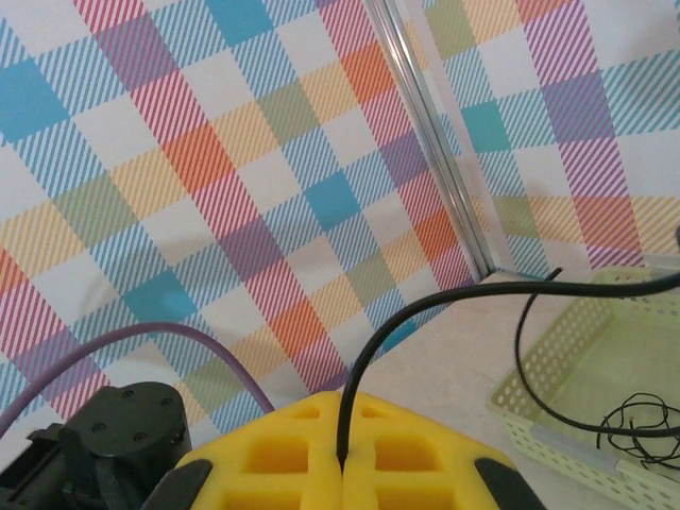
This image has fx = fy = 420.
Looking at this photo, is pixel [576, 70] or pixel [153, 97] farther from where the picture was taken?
Pixel [153, 97].
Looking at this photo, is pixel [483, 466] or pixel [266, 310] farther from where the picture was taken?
Pixel [266, 310].
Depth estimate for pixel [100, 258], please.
64.0 centimetres.
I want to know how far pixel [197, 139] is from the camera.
67.1 centimetres.
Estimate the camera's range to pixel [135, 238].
65.5 centimetres.
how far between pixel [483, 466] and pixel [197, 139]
69.3 centimetres.
